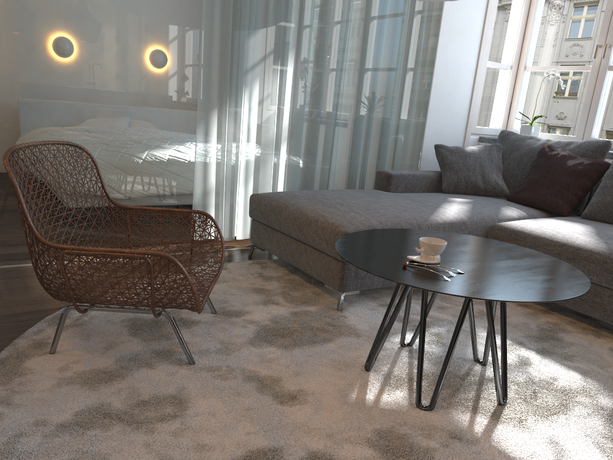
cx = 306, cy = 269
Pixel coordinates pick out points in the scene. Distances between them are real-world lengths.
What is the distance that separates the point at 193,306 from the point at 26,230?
1.92ft

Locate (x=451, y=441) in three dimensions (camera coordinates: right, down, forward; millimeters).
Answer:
(434, 514, 1589)

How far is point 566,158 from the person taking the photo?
3.32 meters

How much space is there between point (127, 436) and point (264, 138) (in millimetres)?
2259

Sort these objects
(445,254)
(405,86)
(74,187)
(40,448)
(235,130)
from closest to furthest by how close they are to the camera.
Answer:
1. (40,448)
2. (445,254)
3. (74,187)
4. (235,130)
5. (405,86)

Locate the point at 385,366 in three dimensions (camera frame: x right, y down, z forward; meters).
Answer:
(0.30, 0.37, 2.02)

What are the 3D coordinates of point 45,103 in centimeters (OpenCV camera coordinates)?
(-129, -82, 262)

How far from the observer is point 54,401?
161 centimetres

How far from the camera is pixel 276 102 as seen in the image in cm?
329

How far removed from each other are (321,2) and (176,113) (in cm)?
116

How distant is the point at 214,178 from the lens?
3.21 meters

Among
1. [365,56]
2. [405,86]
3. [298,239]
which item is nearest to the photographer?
[298,239]

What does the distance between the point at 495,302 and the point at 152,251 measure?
1216 millimetres

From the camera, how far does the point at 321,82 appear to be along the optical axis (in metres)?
3.42

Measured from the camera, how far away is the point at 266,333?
220cm

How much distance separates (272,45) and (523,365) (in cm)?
228

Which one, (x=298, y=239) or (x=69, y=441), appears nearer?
(x=69, y=441)

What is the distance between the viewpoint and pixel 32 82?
2.56 meters

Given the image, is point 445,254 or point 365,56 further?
point 365,56

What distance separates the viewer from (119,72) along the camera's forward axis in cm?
276

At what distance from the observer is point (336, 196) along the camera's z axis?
3064 millimetres

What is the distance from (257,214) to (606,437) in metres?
2.05

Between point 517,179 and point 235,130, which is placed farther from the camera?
point 517,179
